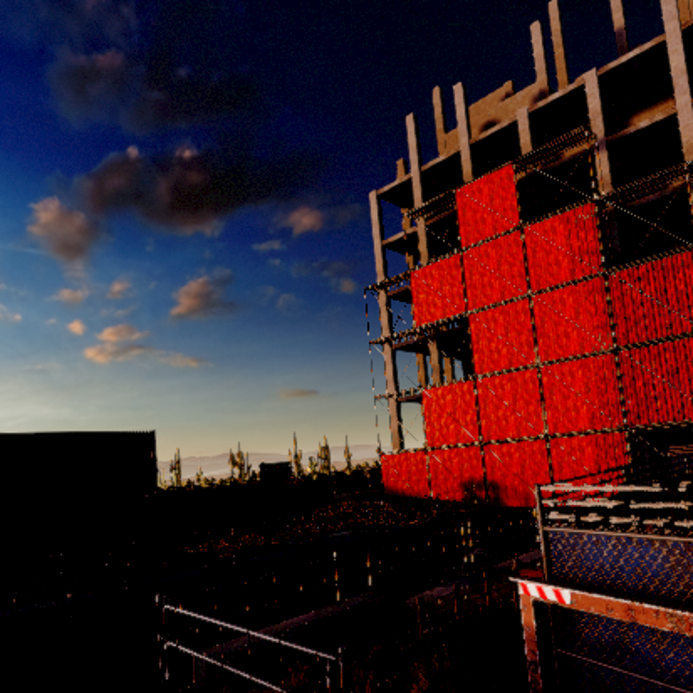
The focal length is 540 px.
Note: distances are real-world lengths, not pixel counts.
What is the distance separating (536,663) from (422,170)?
3900 centimetres

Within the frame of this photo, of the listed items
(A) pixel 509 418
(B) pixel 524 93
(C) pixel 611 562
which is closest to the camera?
(C) pixel 611 562

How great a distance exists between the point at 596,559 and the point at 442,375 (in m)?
32.8

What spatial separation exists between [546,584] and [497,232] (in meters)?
30.7

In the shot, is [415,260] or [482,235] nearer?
[482,235]

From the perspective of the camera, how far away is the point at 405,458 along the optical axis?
35626 mm

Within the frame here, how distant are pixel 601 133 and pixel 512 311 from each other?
10528 mm

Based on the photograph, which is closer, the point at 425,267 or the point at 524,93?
the point at 425,267

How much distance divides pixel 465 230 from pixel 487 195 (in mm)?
2285

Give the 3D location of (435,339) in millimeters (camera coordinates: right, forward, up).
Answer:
(6226, 37458, 287)

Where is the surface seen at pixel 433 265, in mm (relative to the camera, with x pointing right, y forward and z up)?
(5742, 35887, 5004)

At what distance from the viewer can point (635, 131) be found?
30769 millimetres

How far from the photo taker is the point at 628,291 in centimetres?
2755

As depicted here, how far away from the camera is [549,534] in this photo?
501cm

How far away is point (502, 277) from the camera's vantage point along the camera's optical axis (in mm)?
32309

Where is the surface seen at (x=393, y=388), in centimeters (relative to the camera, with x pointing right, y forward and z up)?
(358, 3948, -323)

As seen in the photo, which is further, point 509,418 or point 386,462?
point 386,462

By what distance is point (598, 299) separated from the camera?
93.4 feet

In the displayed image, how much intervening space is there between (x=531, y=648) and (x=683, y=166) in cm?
2891

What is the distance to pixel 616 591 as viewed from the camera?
4334mm

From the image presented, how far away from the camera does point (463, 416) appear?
1297 inches

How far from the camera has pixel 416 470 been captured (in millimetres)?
34861

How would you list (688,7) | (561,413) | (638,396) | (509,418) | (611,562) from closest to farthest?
(611,562), (638,396), (561,413), (509,418), (688,7)
